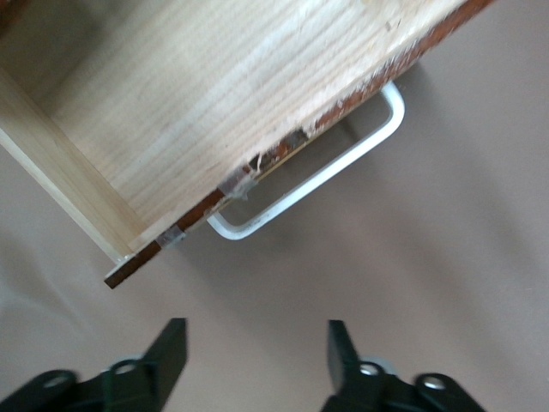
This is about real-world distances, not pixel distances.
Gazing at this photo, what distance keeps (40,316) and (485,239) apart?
640 millimetres

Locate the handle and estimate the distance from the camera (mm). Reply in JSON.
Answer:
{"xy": [316, 177], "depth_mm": 245}

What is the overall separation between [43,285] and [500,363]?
647 millimetres

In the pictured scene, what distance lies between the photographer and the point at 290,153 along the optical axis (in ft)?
0.73

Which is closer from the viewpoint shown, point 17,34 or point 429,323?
point 17,34

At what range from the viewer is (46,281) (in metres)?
0.49

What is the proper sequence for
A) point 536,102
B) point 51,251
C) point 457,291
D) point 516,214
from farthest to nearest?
point 51,251 → point 457,291 → point 516,214 → point 536,102

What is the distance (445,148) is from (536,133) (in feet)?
0.29

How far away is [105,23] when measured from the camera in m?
0.26

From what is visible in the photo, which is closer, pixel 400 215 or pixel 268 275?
pixel 400 215

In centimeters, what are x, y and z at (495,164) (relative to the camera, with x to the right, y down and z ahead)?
(23.7, -4.9, 35.7)

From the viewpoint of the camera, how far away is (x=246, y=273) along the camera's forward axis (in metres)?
0.44

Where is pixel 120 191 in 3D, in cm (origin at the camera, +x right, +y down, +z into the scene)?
(-14.2, -1.6, 29.9)

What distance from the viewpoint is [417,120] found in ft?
1.17

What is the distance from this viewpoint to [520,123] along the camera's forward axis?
34.3 cm

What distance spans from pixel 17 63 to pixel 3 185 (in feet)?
0.86

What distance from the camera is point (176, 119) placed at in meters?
0.27

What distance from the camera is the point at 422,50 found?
18.0 centimetres
